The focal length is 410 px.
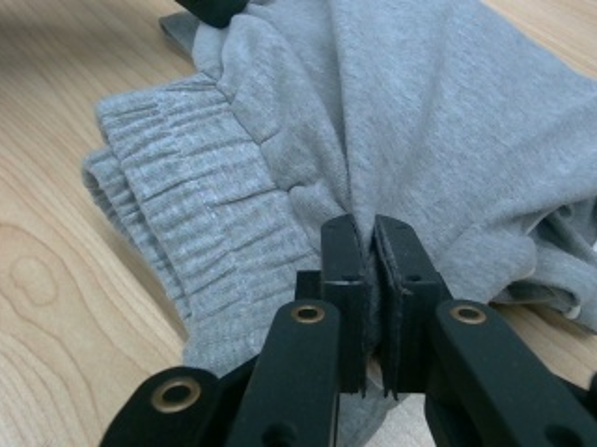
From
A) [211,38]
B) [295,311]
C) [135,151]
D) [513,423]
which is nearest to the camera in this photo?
[513,423]

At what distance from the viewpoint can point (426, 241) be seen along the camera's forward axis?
115 millimetres

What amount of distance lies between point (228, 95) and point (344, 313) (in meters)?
0.117

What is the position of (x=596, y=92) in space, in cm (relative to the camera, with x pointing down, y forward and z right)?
(-5.5, 16.1, 12.5)

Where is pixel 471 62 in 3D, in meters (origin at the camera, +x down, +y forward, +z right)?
(-0.066, 0.161, 0.071)

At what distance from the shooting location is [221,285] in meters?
0.110

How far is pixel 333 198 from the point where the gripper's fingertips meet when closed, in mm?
19

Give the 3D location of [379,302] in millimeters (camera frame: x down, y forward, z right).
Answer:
(17, 88, 18)

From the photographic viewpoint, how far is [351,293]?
0.247ft

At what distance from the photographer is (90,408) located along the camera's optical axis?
13.8 cm

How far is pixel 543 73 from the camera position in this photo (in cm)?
16.4

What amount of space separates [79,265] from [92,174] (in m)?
0.042

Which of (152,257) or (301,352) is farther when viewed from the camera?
(152,257)

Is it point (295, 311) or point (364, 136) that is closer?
point (295, 311)

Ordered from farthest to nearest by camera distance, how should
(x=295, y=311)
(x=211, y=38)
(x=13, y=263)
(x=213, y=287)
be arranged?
1. (x=211, y=38)
2. (x=13, y=263)
3. (x=213, y=287)
4. (x=295, y=311)

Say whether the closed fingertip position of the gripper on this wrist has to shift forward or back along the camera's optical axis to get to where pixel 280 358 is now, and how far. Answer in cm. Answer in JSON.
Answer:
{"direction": "back", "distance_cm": 5.2}

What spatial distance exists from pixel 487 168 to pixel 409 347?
82mm

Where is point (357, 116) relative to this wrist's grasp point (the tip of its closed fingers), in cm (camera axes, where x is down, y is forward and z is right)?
(-4.1, 1.8, 0.2)

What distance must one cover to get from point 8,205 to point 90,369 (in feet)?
0.276

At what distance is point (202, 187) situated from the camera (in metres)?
0.129

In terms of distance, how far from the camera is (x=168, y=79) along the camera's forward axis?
21.9 centimetres

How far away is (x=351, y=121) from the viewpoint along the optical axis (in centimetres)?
12.8

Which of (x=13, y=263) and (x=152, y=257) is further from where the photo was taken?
(x=13, y=263)

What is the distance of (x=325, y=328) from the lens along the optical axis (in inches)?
2.57

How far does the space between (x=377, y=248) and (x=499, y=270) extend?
4.1 cm

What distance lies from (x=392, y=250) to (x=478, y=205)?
2.07 inches

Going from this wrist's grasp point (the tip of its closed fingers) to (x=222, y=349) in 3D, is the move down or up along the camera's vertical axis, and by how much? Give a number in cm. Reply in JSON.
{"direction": "down", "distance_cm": 2.4}
